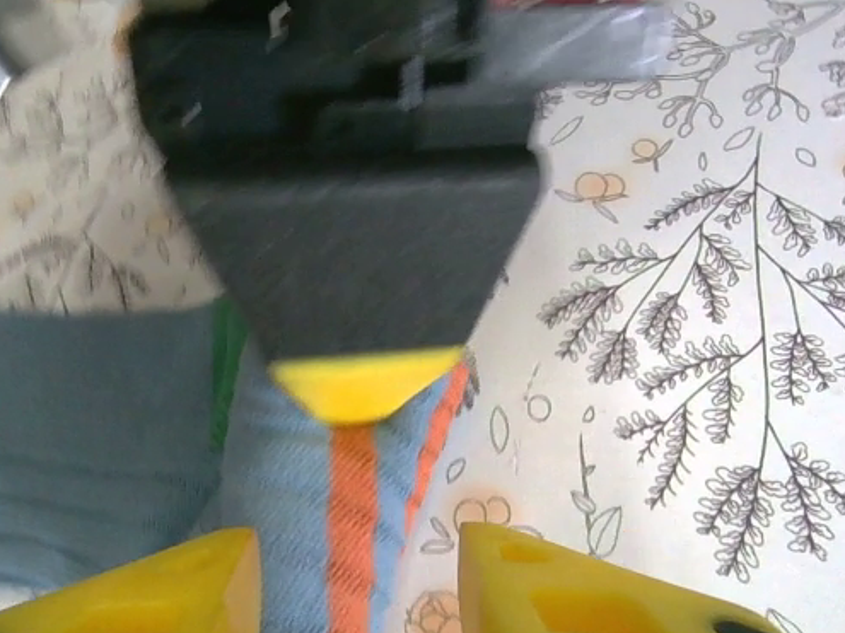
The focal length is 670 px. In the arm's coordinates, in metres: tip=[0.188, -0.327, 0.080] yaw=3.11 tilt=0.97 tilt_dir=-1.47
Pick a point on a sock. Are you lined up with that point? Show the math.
Sock: at (12, 434)
Where the gripper would land if lowered vertically: (393, 591)
Error right in the picture ≈ -0.102 m
Error up in the picture ≈ 0.044 m
Picture right, in the arm's axes = (cos(yaw), sin(yaw)) = (cos(3.11), sin(3.11)) = (-1.000, 0.032)
Picture up, in the arm's axes = (-sin(yaw), cos(yaw)) = (-0.032, -1.000)
Move = error right × picture right + error up × picture up = -0.102 × (-1.000, 0.032) + 0.044 × (-0.032, -1.000) = (0.101, -0.047) m
Target = tip + move = (0.188, -0.327) + (0.101, -0.047) = (0.289, -0.374) m
Distance to move = √(0.101² + (-0.047)²) = 0.111 m
Lined up (within 0.02 m)? 0.111 ≥ 0.02, so no
